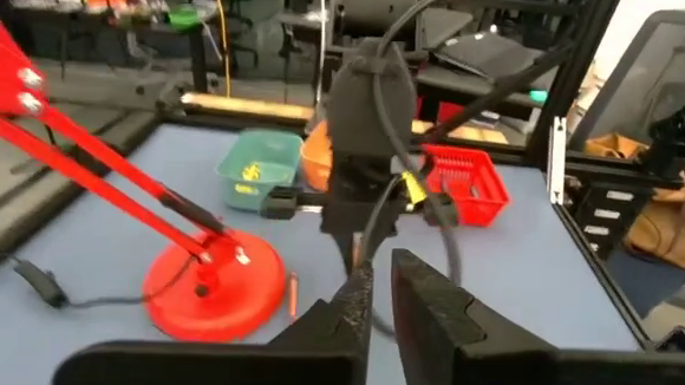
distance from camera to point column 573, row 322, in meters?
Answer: 0.433
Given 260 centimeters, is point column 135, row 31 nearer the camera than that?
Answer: Yes
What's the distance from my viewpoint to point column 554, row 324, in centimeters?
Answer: 42.8
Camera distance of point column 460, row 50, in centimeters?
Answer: 107.9
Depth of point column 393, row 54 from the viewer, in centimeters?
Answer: 25.4
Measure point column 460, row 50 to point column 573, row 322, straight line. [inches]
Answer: 33.4
